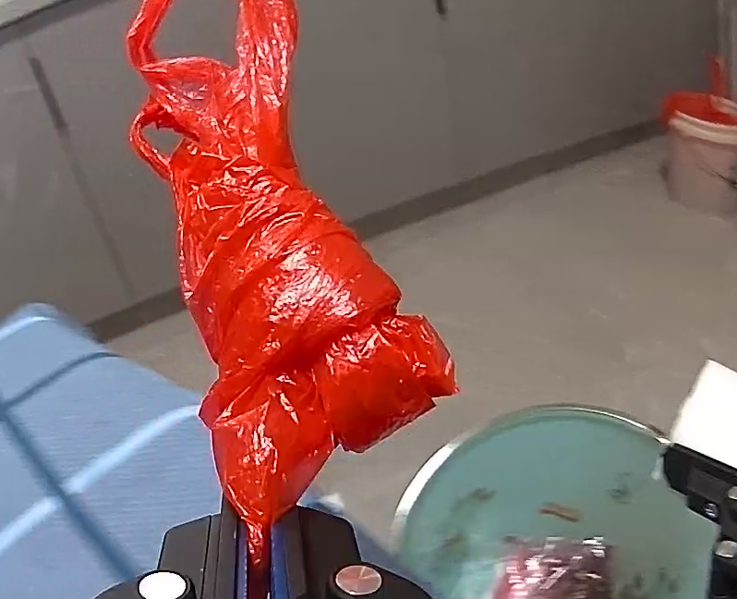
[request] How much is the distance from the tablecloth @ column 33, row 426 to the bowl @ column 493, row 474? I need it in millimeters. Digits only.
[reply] 315
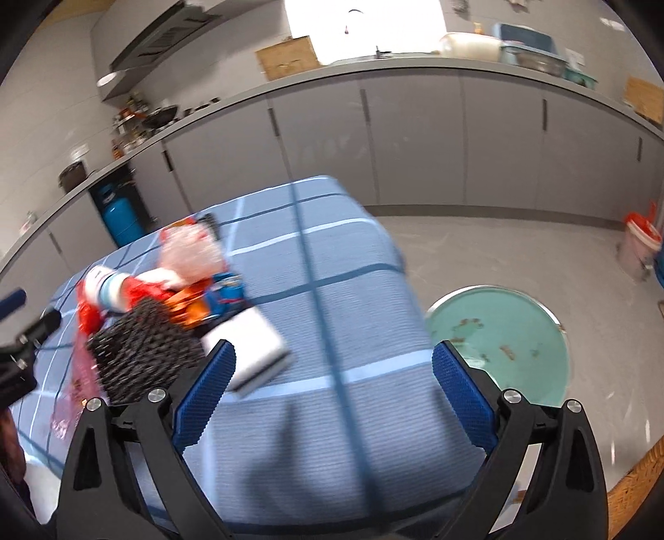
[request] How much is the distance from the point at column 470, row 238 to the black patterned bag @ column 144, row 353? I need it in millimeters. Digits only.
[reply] 1184
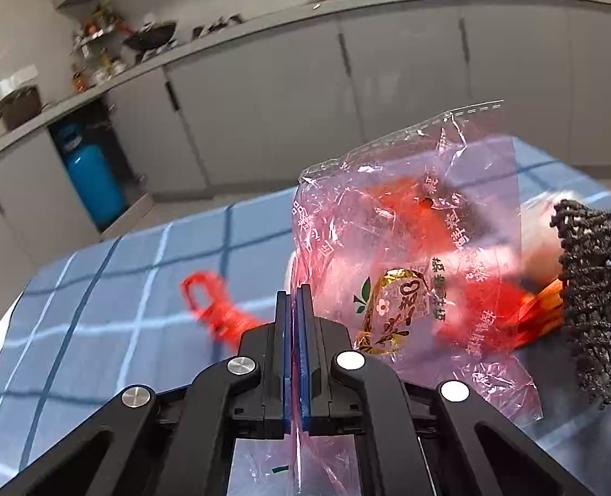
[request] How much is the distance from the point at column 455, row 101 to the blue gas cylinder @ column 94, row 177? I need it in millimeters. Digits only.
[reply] 1756
